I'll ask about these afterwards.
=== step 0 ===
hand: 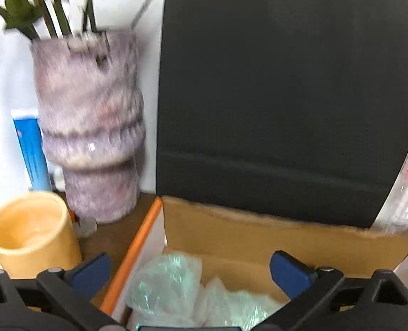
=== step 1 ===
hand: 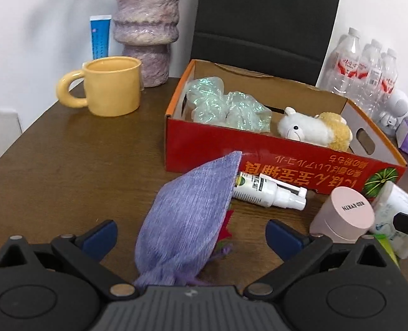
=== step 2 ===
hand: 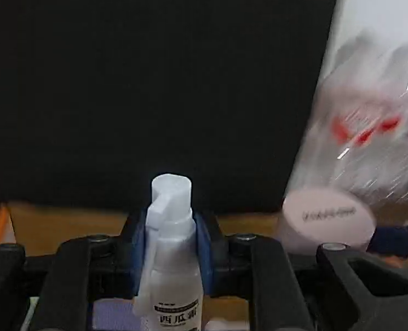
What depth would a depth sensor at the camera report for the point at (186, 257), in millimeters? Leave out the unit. 137
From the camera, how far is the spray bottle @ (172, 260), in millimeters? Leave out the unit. 136
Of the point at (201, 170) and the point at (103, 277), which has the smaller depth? point at (103, 277)
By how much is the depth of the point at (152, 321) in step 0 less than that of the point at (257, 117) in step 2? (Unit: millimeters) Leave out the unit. 150
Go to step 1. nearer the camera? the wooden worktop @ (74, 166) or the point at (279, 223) point at (279, 223)
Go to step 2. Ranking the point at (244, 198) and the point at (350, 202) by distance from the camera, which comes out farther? point at (244, 198)
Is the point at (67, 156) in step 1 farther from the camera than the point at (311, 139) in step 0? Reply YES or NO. YES
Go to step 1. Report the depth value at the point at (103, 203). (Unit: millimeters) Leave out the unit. 222
